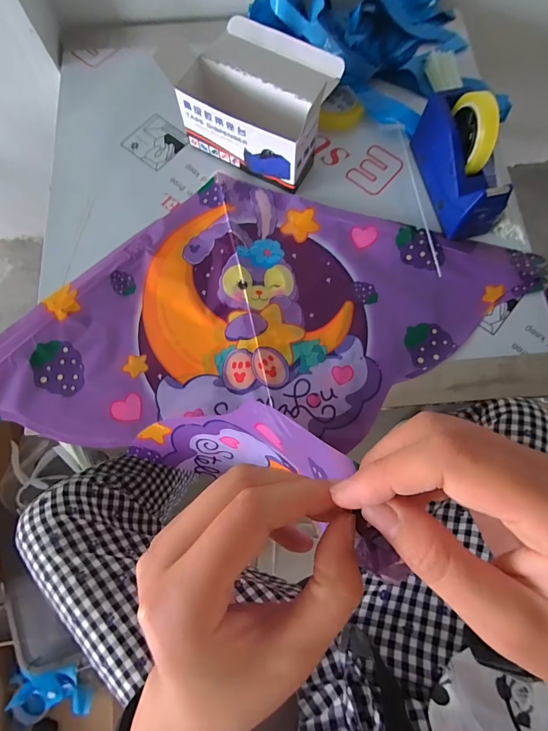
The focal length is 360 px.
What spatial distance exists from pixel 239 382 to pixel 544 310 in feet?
1.59

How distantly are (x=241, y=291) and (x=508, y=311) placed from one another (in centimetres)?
41.4

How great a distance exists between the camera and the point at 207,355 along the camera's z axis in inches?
21.39

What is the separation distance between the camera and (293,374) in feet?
1.74

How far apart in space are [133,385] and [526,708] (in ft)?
1.88

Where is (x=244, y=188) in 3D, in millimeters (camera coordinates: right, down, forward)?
(-50, -299, 614)

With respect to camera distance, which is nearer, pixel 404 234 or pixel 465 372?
pixel 465 372

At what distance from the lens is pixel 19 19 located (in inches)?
24.38

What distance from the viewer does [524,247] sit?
1.900 ft

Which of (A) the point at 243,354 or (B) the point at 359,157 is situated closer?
(A) the point at 243,354

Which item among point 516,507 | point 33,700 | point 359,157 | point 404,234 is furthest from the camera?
point 33,700

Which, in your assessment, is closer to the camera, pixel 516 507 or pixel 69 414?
pixel 516 507

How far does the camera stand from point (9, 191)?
98.4 centimetres

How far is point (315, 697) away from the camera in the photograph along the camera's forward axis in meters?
0.36

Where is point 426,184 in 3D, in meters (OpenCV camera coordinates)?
(0.257, -0.304, 0.608)

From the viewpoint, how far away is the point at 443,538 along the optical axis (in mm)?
128

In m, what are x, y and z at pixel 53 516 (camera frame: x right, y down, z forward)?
(-0.269, 0.184, 0.441)

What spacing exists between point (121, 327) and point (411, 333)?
17.50 inches

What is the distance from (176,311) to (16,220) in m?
0.85

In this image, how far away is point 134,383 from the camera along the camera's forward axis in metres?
0.53

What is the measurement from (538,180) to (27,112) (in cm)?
151.0

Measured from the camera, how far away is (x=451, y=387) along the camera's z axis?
524mm

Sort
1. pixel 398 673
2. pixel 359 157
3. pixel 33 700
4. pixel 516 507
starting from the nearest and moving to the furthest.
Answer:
1. pixel 516 507
2. pixel 398 673
3. pixel 359 157
4. pixel 33 700
